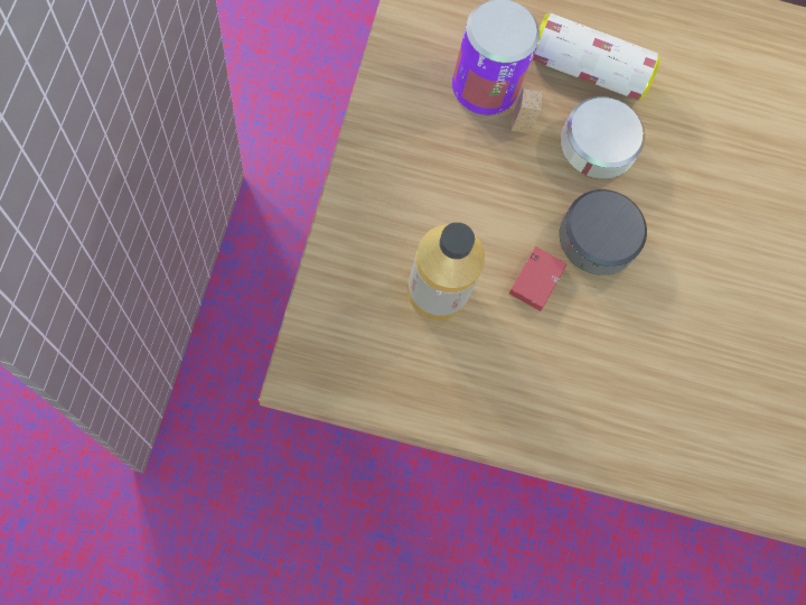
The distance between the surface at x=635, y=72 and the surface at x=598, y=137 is 0.085 meters.
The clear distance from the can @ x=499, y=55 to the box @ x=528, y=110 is 0.006 meters.
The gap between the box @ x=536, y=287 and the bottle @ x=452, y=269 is 0.041 meters.
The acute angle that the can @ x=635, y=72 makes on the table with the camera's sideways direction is 21 deg.
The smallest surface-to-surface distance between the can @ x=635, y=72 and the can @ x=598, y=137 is 0.017 meters.
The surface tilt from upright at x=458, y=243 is 90 deg.
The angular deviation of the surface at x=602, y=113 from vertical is 90 deg.
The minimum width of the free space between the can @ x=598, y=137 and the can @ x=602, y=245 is 0.025 meters.
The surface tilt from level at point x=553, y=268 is 0 deg.
